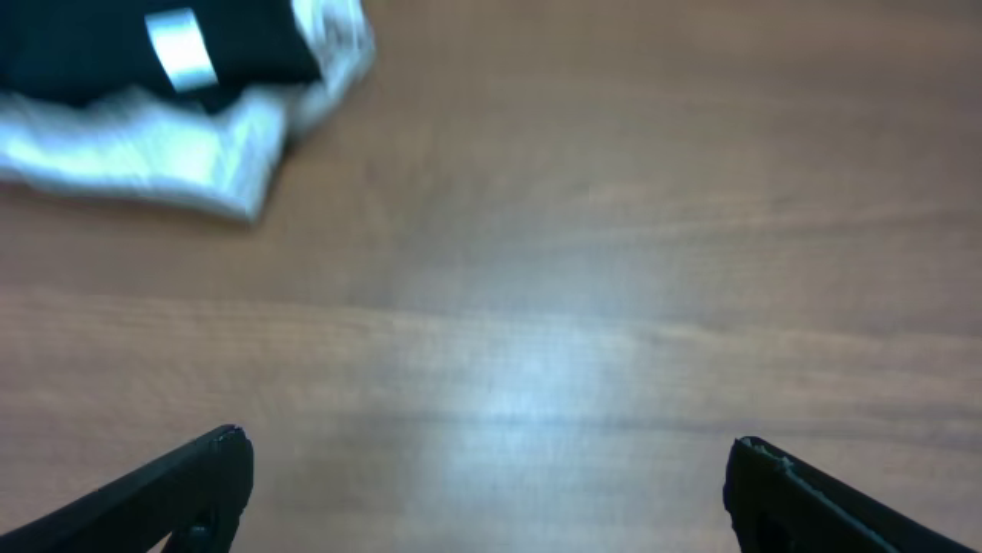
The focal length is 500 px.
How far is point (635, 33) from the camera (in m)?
0.487
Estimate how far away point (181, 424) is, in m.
0.328
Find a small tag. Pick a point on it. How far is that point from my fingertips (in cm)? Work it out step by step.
Where the fingertips would meet: at (488, 453), depth ≈ 9.5 cm
Small tag: at (172, 25), depth ≈ 29.2 cm
Ahead = object depth − fingertip depth = 29.2 − 9.5 = 19.7 cm
Right of the fingertips ≈ -18.9 cm
Down from the fingertips ≈ -18.3 cm
Distance = √(ahead² + right² + down²) = √(19.7² + (-18.9)² + (-18.3)²) = 32.9 cm
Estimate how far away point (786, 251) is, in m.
0.421
